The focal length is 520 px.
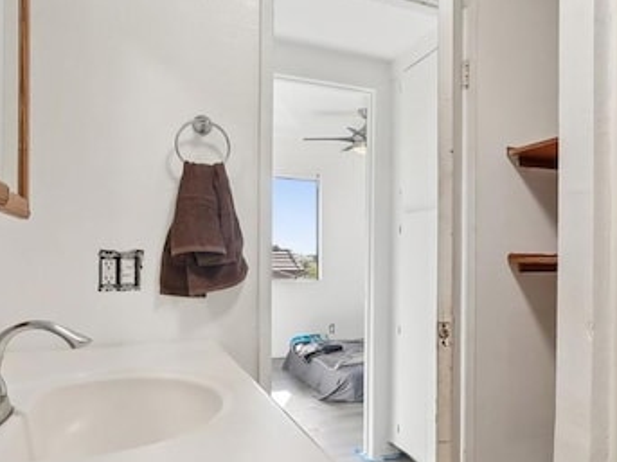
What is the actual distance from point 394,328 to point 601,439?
1.76m

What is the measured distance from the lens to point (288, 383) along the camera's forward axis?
15.2ft

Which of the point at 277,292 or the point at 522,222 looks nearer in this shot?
the point at 522,222

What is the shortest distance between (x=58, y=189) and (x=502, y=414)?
64.8 inches

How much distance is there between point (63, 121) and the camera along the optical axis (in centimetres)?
161

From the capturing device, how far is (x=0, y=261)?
1545 mm

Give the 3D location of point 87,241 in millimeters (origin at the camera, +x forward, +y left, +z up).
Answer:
(1607, 610, -41)

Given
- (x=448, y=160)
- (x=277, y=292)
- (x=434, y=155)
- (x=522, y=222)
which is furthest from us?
(x=277, y=292)

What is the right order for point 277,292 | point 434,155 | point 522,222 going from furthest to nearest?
point 277,292, point 434,155, point 522,222

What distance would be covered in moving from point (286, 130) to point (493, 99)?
3.32m

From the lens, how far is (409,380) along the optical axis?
2.62 m

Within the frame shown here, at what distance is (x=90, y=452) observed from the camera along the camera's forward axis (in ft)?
3.36

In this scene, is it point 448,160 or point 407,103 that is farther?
point 407,103

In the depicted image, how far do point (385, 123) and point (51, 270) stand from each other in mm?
1985

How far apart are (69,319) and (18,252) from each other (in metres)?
0.22

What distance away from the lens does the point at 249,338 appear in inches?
66.7

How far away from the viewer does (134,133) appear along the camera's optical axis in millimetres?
1669

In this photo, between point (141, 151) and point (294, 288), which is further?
point (294, 288)

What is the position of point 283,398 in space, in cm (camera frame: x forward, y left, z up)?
(412, 19, -134)

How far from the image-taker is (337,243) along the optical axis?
5.67m

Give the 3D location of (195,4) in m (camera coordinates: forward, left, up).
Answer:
(1.74, 0.32, 0.68)

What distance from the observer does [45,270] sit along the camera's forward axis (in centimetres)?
157

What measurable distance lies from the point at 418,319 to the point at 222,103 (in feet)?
4.71
